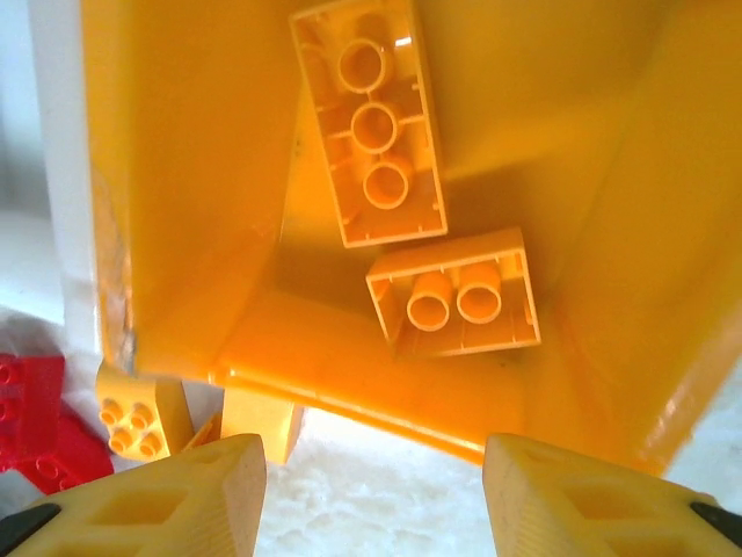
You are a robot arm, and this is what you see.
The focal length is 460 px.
Prompt: The orange bin near (174,174): offset from the fingertips, in the hand frame in millimeters?
Response: left: 44 mm / up: 50 mm / forward: 33 mm

